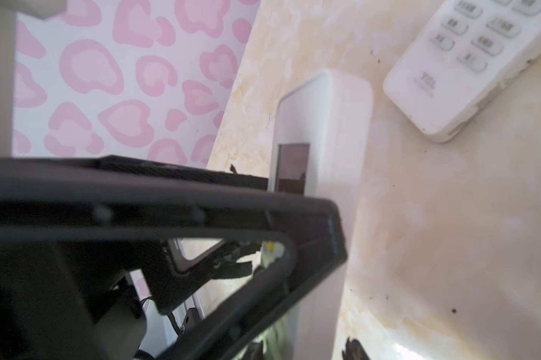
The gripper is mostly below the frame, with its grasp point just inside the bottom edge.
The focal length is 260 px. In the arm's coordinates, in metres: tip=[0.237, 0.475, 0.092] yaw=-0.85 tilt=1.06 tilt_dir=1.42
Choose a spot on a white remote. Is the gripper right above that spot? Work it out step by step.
White remote: pixel (494, 25)
Spot straight below the gripper: (298, 355)
Gap right in the image ≈ 0.069 m
Gap up in the image ≈ 0.134 m
Image right, in the arm's axes = (cos(yaw), sin(yaw)) = (cos(-0.85), sin(-0.85)) = (0.660, -0.751)
Image up, in the arm's axes = (-sin(yaw), cos(yaw)) = (0.751, 0.660)
Move = gap right × image right + gap up × image up = 0.069 × (0.660, -0.751) + 0.134 × (0.751, 0.660) = (0.146, 0.037) m
Target = tip + move = (0.237, 0.475) + (0.146, 0.037) = (0.383, 0.512) m
Length of the move = √(0.146² + 0.037²) = 0.151 m
Lined up (within 0.02 m)? 0.151 ≥ 0.02, so no
